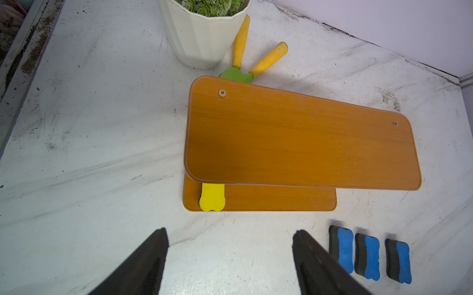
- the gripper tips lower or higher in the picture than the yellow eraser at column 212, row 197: lower
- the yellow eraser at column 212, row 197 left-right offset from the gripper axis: 0.030 m to the left
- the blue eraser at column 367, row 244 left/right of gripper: right
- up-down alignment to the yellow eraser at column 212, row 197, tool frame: 0.092 m down
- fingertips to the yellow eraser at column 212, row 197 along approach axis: 0.130 m
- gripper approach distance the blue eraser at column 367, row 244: 0.142 m
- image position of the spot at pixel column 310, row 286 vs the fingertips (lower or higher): lower
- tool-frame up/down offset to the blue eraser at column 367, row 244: 0.216 m down
